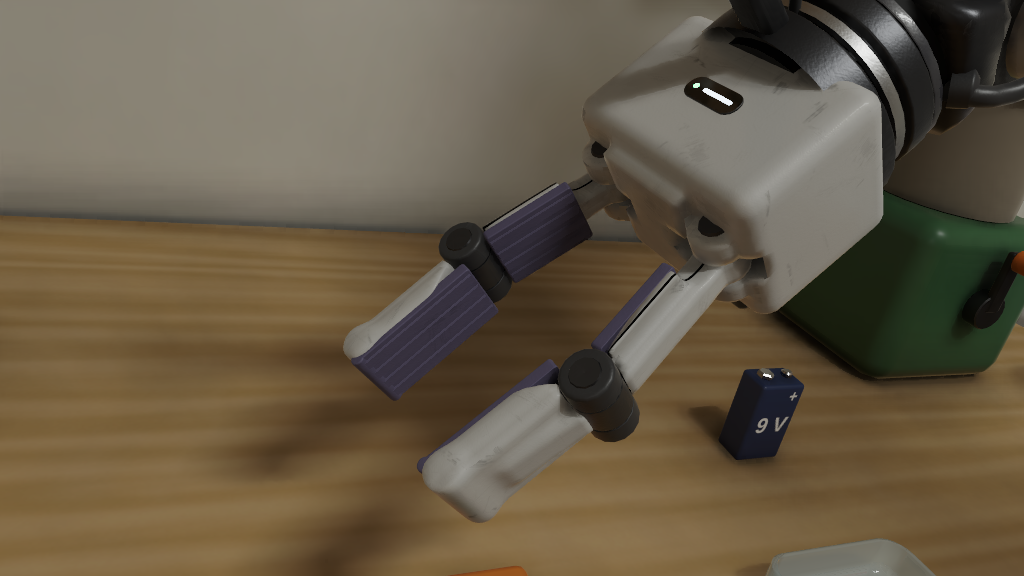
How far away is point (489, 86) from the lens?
0.540 metres

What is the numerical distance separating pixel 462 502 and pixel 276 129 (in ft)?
1.238

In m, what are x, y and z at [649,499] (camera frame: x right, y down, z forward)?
(0.061, 0.093, 0.334)

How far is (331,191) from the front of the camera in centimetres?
53.4

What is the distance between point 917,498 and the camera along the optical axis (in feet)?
1.231

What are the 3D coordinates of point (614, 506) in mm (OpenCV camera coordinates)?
(44, 94, 325)

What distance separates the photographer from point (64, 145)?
1.515 ft

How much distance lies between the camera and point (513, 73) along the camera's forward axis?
0.542 meters

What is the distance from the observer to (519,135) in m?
0.566

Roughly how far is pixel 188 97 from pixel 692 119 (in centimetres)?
37.5

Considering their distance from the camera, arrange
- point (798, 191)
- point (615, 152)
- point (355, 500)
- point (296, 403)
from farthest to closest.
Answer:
point (296, 403) > point (355, 500) > point (615, 152) > point (798, 191)

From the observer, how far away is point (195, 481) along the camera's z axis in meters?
0.291

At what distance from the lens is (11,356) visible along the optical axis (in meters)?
0.338

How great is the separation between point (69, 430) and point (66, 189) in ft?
0.758

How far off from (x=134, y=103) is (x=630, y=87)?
1.195ft

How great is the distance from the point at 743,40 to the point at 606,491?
201 millimetres

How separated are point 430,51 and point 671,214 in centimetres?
35.4

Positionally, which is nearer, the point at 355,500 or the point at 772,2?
the point at 772,2

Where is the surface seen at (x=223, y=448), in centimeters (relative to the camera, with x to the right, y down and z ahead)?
(-11.8, 6.6, 31.0)

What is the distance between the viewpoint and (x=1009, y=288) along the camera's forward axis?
1.502 feet

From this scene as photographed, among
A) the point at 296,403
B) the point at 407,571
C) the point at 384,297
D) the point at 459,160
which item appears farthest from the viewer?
the point at 459,160

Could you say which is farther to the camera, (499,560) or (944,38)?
(499,560)

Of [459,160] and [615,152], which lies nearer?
[615,152]
